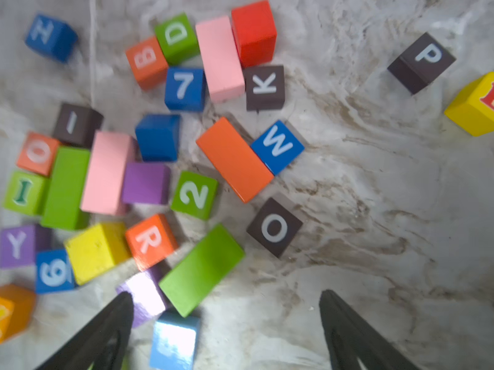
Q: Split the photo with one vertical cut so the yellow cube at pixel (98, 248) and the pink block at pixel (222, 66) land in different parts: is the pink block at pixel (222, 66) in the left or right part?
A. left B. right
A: B
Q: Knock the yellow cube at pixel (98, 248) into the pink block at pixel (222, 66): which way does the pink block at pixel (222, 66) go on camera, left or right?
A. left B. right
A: B
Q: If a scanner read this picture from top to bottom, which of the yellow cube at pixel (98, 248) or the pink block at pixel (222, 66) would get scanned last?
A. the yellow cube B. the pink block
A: A
